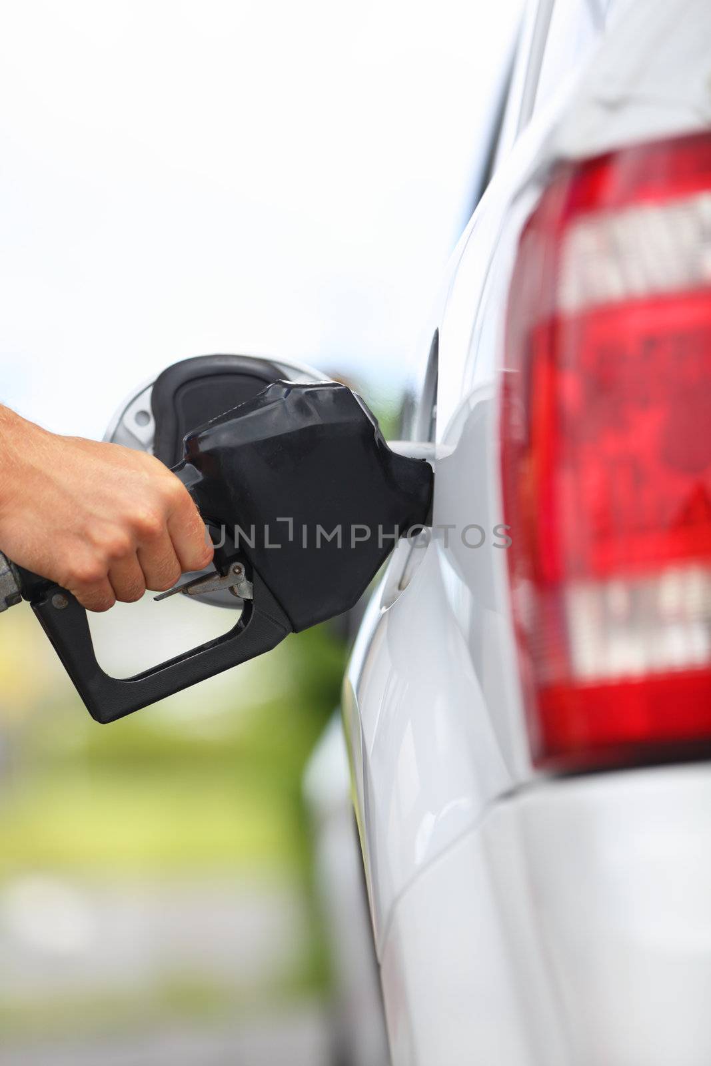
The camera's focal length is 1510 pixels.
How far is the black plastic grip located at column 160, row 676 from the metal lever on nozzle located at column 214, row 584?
approximately 0.073 m

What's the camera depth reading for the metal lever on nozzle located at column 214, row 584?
approximately 0.983 m

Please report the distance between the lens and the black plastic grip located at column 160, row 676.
approximately 0.996 m

